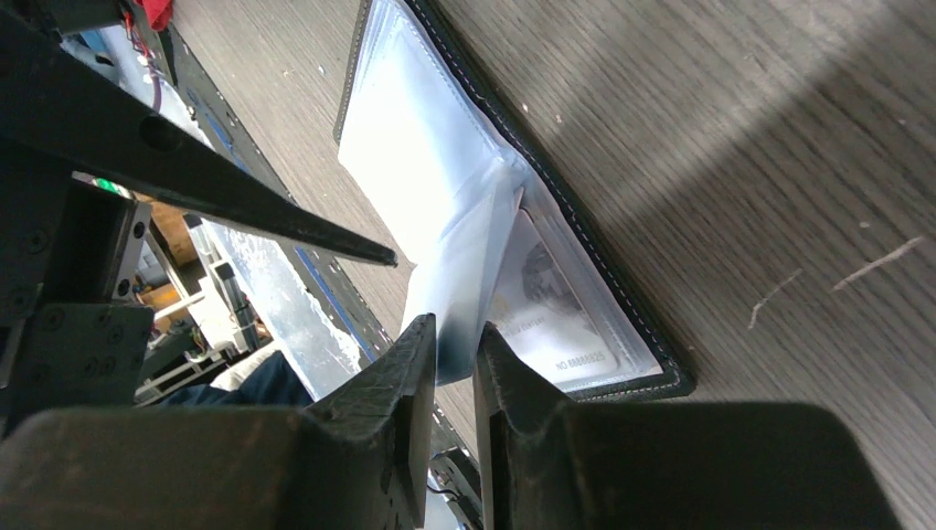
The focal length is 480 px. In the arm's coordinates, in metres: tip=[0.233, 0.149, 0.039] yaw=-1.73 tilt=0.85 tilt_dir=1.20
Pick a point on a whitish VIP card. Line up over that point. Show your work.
Whitish VIP card: pixel (538, 315)
Spot straight below the gripper: (511, 289)
Offset right in the image ~ 0.012 m
Offset up in the image ~ -0.003 m
Image right, in the arm's axes = (cos(yaw), sin(yaw)) = (cos(-1.73), sin(-1.73)) = (-0.159, -0.987)
Image up, in the arm's axes = (-sin(yaw), cos(yaw)) = (0.987, -0.159)
Move = offset right * image right + offset up * image up = 0.012 * (-0.159, -0.987) + (-0.003) * (0.987, -0.159) = (-0.005, -0.011) m
Goal = tip + move = (0.233, 0.149) + (-0.005, -0.011) = (0.228, 0.138) m
Length of the move = sqrt((-0.005)**2 + (-0.011)**2) = 0.012 m
Lined up to begin with (within 0.02 m)? 0.012 < 0.02, so yes
